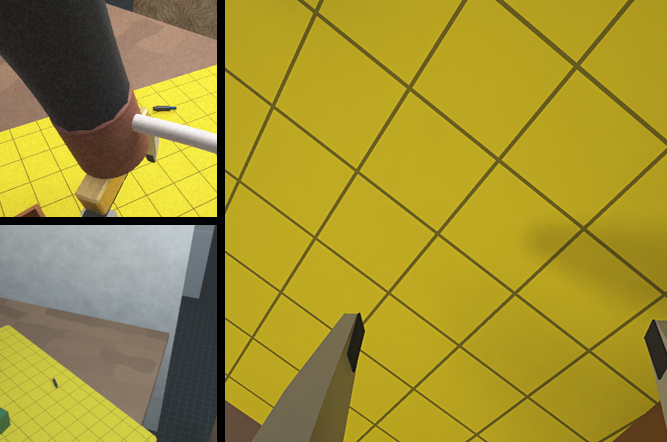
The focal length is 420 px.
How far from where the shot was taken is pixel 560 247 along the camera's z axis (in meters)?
0.17

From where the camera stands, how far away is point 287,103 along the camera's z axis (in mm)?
174

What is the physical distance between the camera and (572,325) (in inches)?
7.11

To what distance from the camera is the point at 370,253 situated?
194 millimetres

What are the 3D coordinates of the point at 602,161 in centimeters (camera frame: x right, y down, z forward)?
(5.6, -2.1, 14.8)

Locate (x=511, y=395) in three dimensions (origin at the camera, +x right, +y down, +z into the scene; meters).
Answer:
(0.033, 0.086, 0.207)

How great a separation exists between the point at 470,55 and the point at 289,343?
7.03 inches

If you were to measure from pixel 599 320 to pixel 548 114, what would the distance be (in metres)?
0.09

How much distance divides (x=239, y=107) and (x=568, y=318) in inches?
6.47

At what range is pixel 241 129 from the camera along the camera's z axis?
0.606 ft

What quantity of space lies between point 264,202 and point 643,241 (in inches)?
6.44

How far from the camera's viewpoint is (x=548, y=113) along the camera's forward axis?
0.482 ft

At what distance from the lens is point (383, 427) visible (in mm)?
243

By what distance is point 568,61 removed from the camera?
0.453 feet

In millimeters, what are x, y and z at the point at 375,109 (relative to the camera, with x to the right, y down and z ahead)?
(-27, -43, 164)

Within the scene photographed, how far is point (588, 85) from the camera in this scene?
0.457 feet
